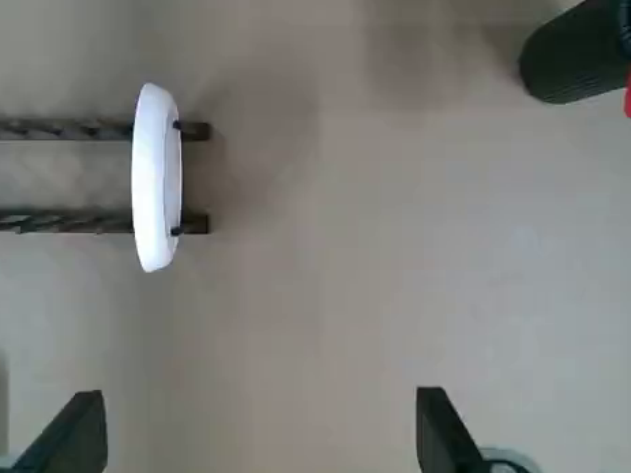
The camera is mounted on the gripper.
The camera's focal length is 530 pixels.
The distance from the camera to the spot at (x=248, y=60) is 24in.
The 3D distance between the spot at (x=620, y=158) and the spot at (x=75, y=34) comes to 26in.
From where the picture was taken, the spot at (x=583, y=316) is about 26in away.
